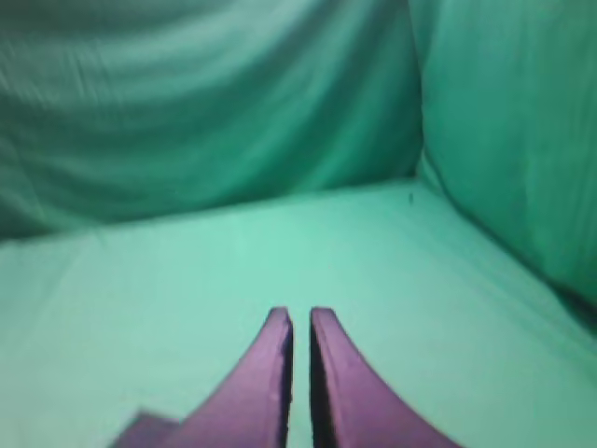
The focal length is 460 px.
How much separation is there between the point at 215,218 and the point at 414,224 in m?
0.35

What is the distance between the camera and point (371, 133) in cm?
79.7

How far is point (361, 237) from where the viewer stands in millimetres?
689

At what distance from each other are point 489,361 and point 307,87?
47.8 cm

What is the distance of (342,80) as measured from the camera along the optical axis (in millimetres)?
734

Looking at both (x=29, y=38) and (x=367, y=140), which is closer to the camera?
(x=29, y=38)

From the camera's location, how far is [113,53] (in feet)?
2.12

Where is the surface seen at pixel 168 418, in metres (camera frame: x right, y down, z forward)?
(-0.116, 0.186, 0.406)

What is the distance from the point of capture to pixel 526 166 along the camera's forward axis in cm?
52.4

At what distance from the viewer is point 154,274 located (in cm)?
66.8

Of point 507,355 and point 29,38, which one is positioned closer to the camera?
point 507,355

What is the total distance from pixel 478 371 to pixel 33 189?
0.67 meters

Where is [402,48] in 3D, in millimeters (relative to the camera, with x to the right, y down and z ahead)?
(164, -256, 740)

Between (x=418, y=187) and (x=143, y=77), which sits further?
(x=418, y=187)

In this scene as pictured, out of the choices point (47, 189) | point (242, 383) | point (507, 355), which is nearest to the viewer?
point (242, 383)

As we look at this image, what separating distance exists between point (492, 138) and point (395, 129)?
0.24 metres

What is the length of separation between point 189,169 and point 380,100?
336mm

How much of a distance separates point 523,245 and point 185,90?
20.06 inches

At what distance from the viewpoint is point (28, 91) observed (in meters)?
0.65

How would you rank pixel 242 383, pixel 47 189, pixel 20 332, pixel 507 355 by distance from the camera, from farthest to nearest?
pixel 47 189 > pixel 20 332 > pixel 507 355 > pixel 242 383

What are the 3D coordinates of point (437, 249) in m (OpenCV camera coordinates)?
(0.186, 0.058, 0.626)

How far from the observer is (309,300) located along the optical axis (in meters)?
0.55

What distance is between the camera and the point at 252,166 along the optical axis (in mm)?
765
